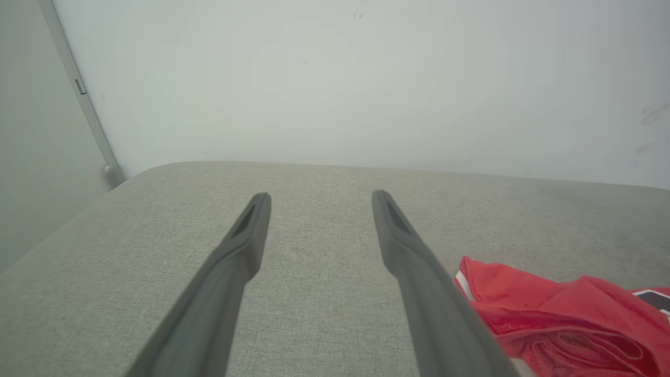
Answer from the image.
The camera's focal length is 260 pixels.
How much distance separates the camera from the point at (377,301) (inches)? Number only.
9.1
Checking: how far is the point at (70,201) from the garment seen at (550,314) (inches)? Number only.
36.5
What distance is the garment seen at (550,314) from the camera at (inches)? Number only.
6.9
Depth reading at the point at (350,311) (inches)? Number only.
8.8
I want to know how far the point at (70,201) is from the camera. Use inches. Number only.
24.1
